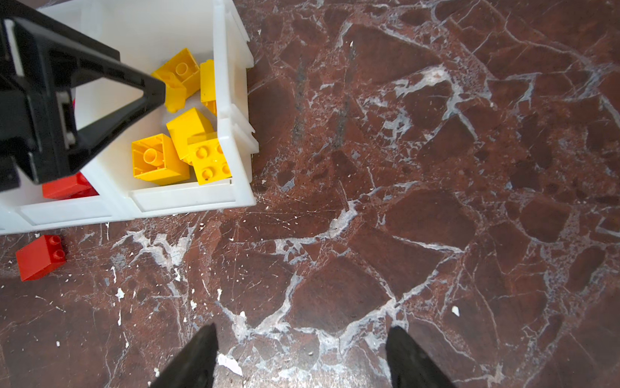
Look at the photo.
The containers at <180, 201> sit 220 millimetres from the camera.
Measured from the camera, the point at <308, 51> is 268 millimetres away.
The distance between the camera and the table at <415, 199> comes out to 235 millimetres.
